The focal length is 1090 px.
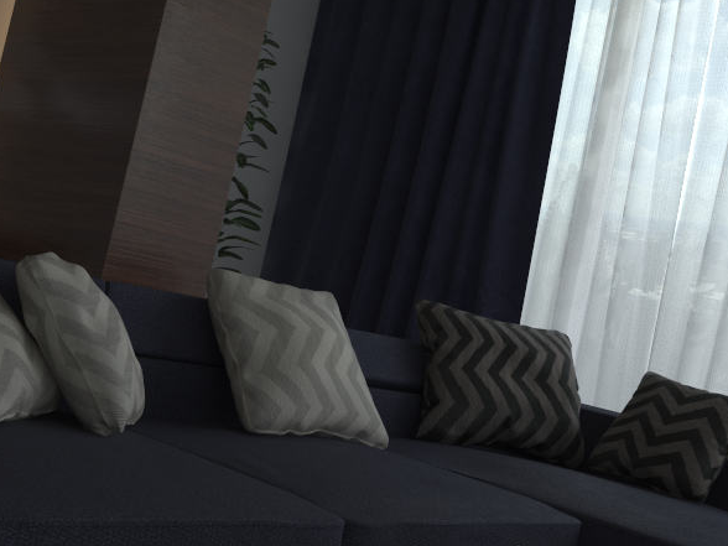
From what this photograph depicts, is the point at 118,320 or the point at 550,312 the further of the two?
the point at 550,312

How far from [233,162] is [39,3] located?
42.4 inches

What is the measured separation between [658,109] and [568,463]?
1628 millimetres

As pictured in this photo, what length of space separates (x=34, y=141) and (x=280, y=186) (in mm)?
1686

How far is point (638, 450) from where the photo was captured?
3.25 meters

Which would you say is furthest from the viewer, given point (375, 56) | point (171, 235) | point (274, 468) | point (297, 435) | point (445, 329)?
point (375, 56)

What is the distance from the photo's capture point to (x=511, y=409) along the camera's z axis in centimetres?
340

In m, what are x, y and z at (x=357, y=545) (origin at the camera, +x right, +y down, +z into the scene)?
(-0.01, 0.49, 2.00)

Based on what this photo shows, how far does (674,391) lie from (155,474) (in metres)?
1.97

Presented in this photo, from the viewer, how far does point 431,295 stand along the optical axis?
4861 millimetres

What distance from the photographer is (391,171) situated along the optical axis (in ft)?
16.7

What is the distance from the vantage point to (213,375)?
112 inches

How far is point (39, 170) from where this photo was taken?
4127mm

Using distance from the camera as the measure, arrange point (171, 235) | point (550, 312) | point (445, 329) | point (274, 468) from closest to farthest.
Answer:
point (274, 468) → point (445, 329) → point (171, 235) → point (550, 312)

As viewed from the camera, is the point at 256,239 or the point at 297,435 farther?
the point at 256,239

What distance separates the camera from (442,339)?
3493mm

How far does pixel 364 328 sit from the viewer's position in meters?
5.12

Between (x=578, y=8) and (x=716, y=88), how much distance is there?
788 mm

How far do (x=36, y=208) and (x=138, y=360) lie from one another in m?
1.85

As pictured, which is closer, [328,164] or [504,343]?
[504,343]

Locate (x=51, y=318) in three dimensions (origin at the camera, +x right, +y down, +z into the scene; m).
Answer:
(-0.61, 0.09, 2.16)

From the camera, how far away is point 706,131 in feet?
13.7

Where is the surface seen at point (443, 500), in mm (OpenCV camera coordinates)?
(170, 481, 2330)
